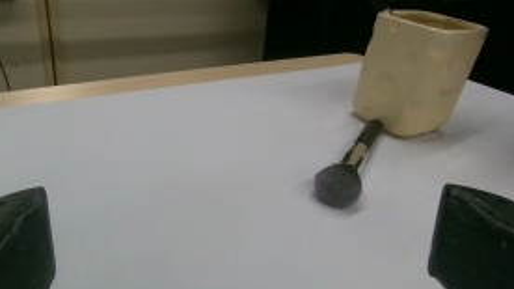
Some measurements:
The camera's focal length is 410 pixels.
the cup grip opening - 3.8 inches.
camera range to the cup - 14.2 inches.
